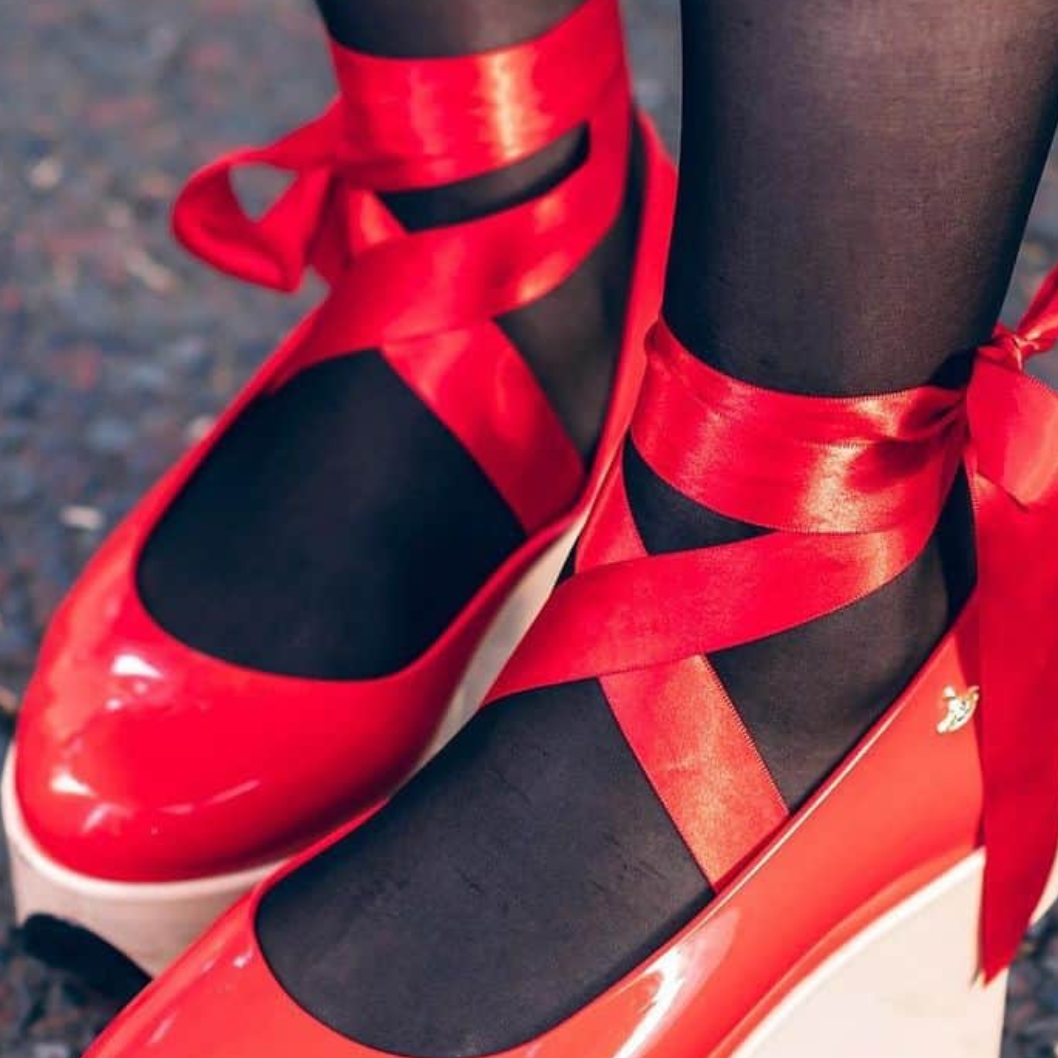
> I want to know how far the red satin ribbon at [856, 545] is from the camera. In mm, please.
roughly 697 mm
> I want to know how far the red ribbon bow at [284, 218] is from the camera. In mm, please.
roughly 807 mm
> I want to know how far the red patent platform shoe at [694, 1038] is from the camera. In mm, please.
roughly 707 mm
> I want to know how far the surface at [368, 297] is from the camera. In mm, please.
roughly 798 mm
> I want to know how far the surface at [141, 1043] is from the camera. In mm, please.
roughly 705 mm
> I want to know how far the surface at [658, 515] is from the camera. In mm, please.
roughly 704 mm
